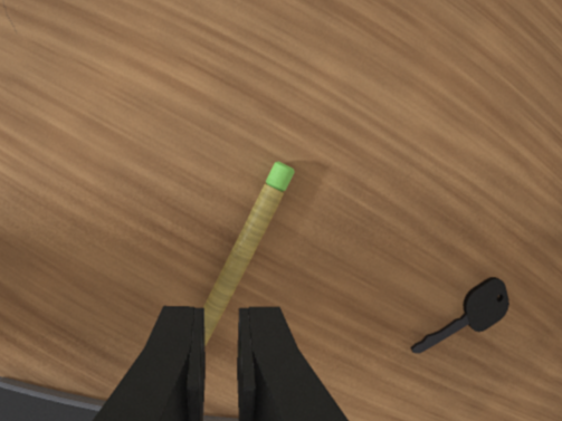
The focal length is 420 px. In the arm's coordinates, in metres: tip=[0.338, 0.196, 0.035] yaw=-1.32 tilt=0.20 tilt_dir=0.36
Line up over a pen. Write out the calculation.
Pen: at (246, 245)
Where the gripper would land: (225, 258)
Offset right in the image ≈ 0.008 m
Offset up in the image ≈ 0.007 m
Image right, in the arm's axes = (cos(yaw), sin(yaw)) = (cos(-1.32), sin(-1.32)) = (0.248, -0.969)
Image up, in the arm's axes = (-sin(yaw), cos(yaw)) = (0.969, 0.248)
Move = offset right · image right + offset up · image up = 0.008 · (0.248, -0.969) + 0.007 · (0.969, 0.248) = (0.009, -0.006) m
New position = tip + move = (0.338, 0.196) + (0.009, -0.006) = (0.347, 0.190) m
Length of the move = √(0.009² + (-0.006)²) = 0.011 m
Lined up before the move (within 0.02 m)? 0.011 < 0.02, so yes
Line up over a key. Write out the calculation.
Key: at (475, 313)
Where the gripper would land: (225, 258)
Offset right in the image ≈ 0.117 m
Offset up in the image ≈ -0.029 m
Image right, in the arm's axes = (cos(yaw), sin(yaw)) = (cos(-1.32), sin(-1.32)) = (0.248, -0.969)
Image up, in the arm's axes = (-sin(yaw), cos(yaw)) = (0.969, 0.248)
Move = offset right · image right + offset up · image up = 0.117 · (0.248, -0.969) + (-0.029) · (0.969, 0.248) = (0.001, -0.121) m
New position = tip + move = (0.338, 0.196) + (0.001, -0.121) = (0.339, 0.075) m
Length of the move = √(0.001² + (-0.121)²) = 0.121 m
Lined up before the move (within 0.02 m)? 0.121 ≥ 0.02, so no
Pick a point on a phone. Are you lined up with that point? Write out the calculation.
Phone: at (64, 415)
Where the gripper would land: (225, 258)
Offset right in the image ≈ -0.078 m
Offset up in the image ≈ -0.081 m
Image right, in the arm's axes = (cos(yaw), sin(yaw)) = (cos(-1.32), sin(-1.32)) = (0.248, -0.969)
Image up, in the arm's axes = (-sin(yaw), cos(yaw)) = (0.969, 0.248)
Move = offset right · image right + offset up · image up = -0.078 · (0.248, -0.969) + (-0.081) · (0.969, 0.248) = (-0.098, 0.055) m
New position = tip + move = (0.338, 0.196) + (-0.098, 0.055) = (0.240, 0.251) m
Length of the move = √((-0.098)² + 0.055²) = 0.112 m
Lined up (within 0.02 m)? 0.112 ≥ 0.02, so no
